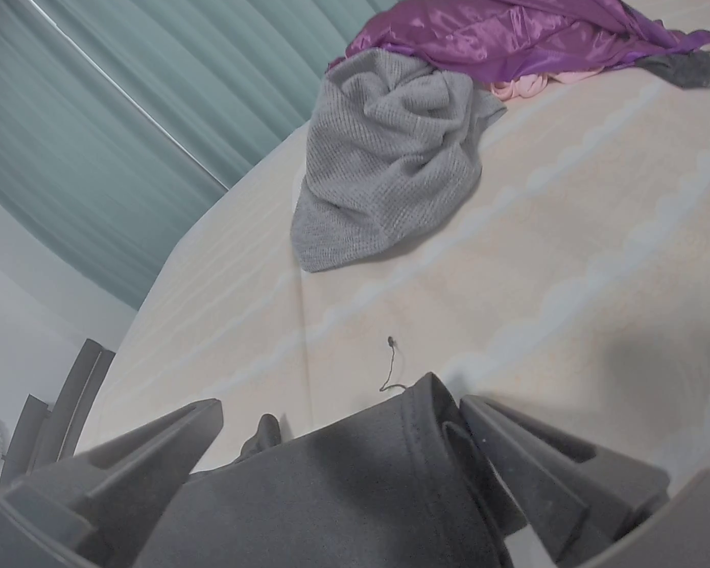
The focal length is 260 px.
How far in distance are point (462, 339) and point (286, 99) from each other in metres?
1.42

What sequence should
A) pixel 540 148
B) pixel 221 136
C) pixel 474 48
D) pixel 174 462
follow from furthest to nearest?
pixel 221 136
pixel 474 48
pixel 540 148
pixel 174 462

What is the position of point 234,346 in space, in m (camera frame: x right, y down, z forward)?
(-0.119, 0.064, 0.245)

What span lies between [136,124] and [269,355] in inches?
66.08

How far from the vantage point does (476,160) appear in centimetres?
18.5

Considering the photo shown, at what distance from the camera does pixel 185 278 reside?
58.3 centimetres

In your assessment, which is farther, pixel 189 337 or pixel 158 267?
pixel 158 267

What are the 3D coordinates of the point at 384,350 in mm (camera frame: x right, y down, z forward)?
(17, 37, 146)

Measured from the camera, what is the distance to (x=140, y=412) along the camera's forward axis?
0.31m

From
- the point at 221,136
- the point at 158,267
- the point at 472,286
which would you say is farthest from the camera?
the point at 158,267

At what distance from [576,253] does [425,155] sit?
11.2 centimetres

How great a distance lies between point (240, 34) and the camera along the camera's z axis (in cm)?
85.4

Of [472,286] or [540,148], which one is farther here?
[540,148]

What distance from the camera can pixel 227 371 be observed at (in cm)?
22.8

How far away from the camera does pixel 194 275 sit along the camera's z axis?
21.04 inches

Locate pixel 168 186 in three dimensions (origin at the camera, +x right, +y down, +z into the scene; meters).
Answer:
(-1.128, -0.586, 1.313)

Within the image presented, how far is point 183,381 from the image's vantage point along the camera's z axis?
27.4 centimetres

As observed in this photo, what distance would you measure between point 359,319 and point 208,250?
547mm

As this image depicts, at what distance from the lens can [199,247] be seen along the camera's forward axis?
68.6 centimetres

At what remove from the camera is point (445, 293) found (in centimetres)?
14.4

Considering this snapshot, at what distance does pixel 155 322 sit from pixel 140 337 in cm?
9.6

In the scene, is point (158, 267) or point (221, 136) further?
point (158, 267)

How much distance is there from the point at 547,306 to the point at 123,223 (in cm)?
217.1
